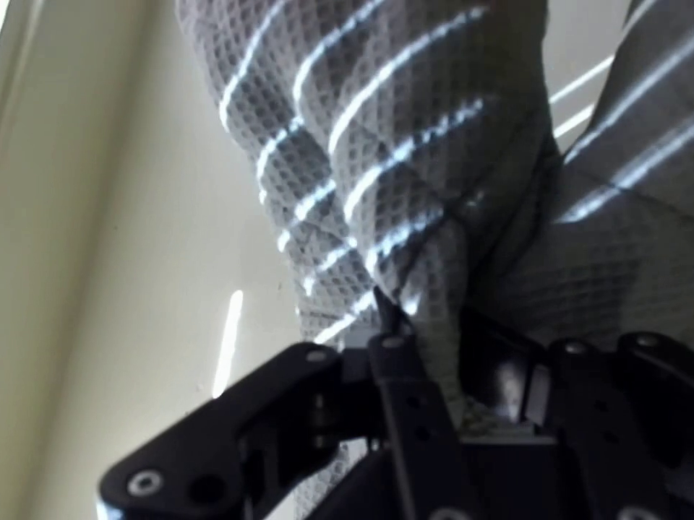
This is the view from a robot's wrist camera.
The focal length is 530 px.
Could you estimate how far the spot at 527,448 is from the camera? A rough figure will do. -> 9 cm
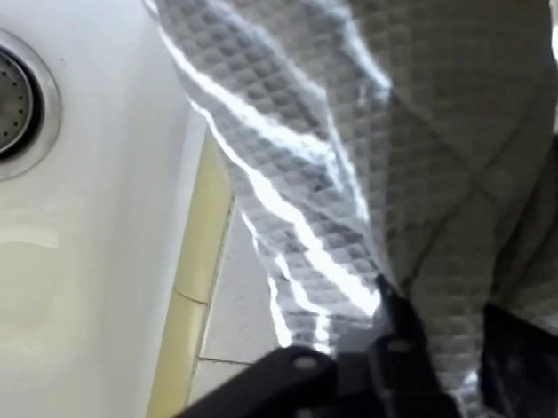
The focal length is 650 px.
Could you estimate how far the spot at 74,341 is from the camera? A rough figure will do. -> 53 cm
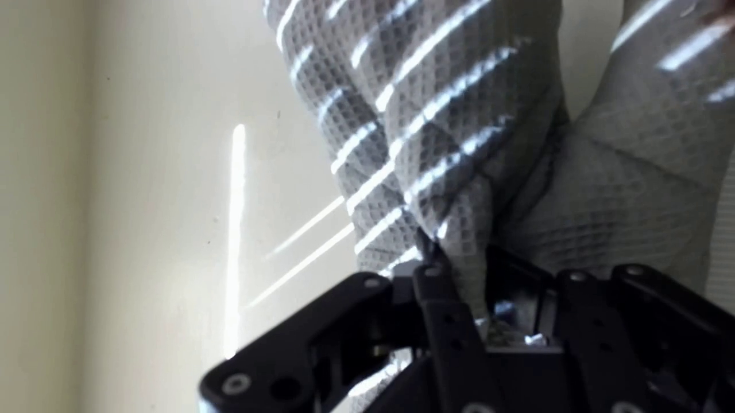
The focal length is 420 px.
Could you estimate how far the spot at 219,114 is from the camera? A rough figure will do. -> 26 cm
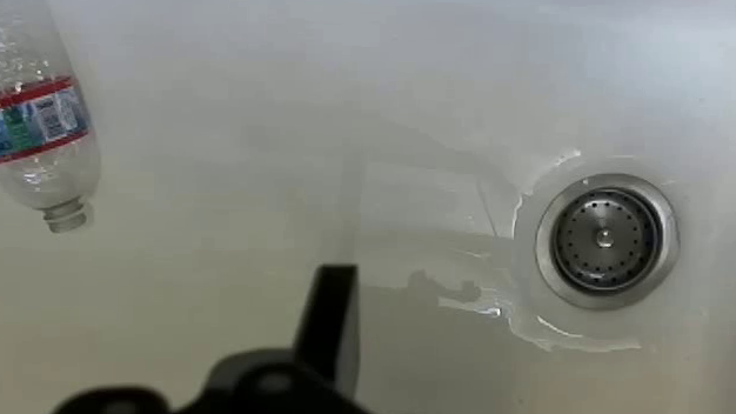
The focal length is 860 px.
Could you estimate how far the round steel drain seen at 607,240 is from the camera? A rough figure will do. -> 66 cm
